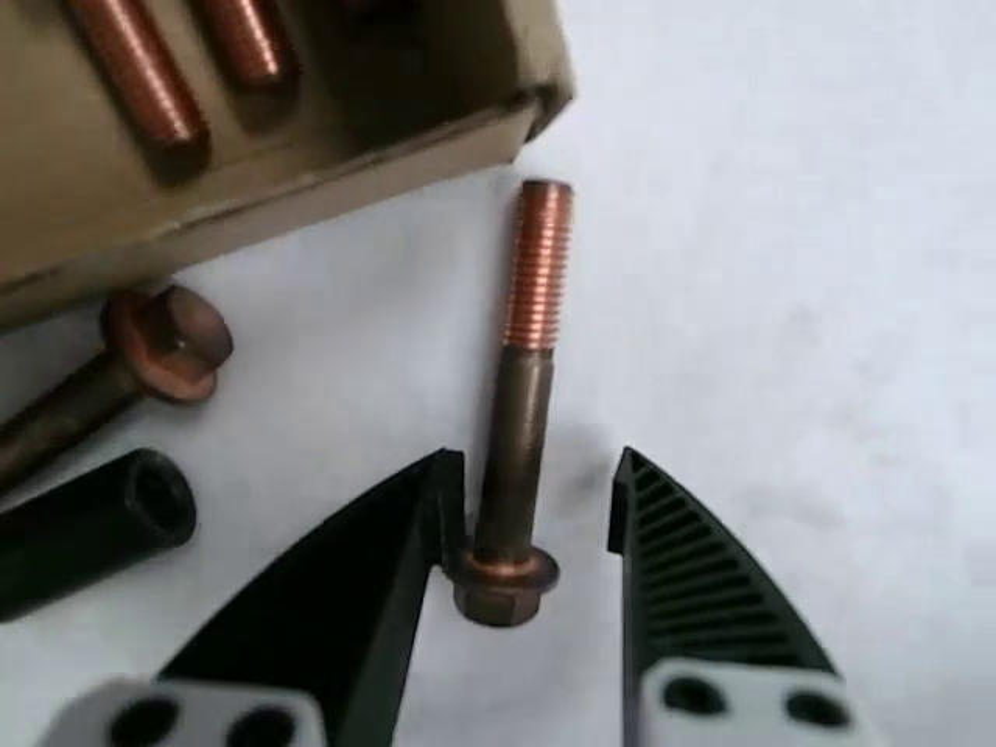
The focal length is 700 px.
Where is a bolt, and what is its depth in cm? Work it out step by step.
Location: (525, 375)
Edge pixels: (493, 626), (573, 193)
Apparent span = √((573 − 493)² + (626 − 193)²) = 440 px
Physical span ≈ 8.5 cm
Depth = focal length × physical span ÷ apparent span = 700 × 8.5 ÷ 440 = 13.5 cm
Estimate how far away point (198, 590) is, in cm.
14.7
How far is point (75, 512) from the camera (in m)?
0.127
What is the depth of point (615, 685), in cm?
14.9
